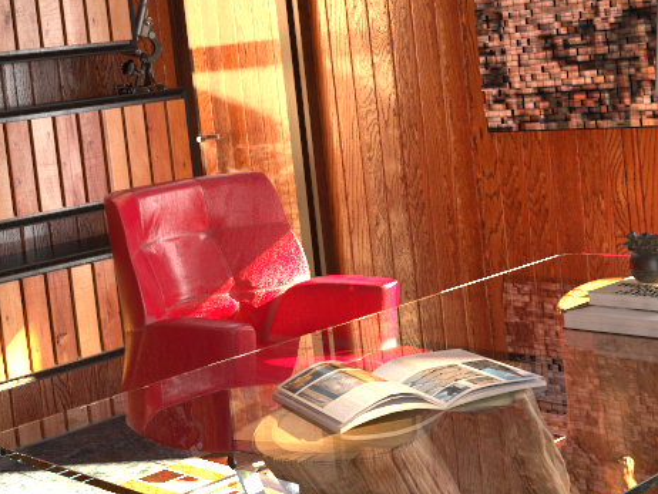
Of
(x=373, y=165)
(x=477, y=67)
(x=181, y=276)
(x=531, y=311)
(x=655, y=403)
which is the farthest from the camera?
(x=373, y=165)

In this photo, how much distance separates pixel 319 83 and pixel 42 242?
1.50 m

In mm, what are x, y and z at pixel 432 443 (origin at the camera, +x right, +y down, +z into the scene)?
(166, 318, 2107)

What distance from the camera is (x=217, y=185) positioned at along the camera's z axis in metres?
3.67

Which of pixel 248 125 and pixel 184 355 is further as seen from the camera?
pixel 248 125

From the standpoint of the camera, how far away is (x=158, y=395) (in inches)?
101

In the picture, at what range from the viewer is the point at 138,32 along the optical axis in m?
4.51

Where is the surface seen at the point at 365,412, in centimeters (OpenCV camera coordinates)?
(6, 28, 222)

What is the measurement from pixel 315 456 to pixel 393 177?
3.17 meters

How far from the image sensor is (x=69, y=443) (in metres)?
2.29

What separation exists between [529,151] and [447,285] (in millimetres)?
700

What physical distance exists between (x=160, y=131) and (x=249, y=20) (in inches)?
48.3

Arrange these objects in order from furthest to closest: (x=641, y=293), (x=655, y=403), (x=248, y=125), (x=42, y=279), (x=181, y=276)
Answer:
(x=248, y=125) > (x=42, y=279) > (x=181, y=276) > (x=641, y=293) > (x=655, y=403)

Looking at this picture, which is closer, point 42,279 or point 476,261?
point 42,279

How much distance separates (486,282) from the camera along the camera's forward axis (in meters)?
3.36

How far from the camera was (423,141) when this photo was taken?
16.6 ft

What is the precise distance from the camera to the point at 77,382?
4.65m

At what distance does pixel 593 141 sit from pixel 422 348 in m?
1.98

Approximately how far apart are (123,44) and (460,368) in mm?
2334

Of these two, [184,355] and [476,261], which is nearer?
[184,355]

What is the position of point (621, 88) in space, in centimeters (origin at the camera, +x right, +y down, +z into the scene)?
(98, -53, 429)

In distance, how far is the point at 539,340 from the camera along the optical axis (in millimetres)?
2702

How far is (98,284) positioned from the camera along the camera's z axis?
4.31 metres
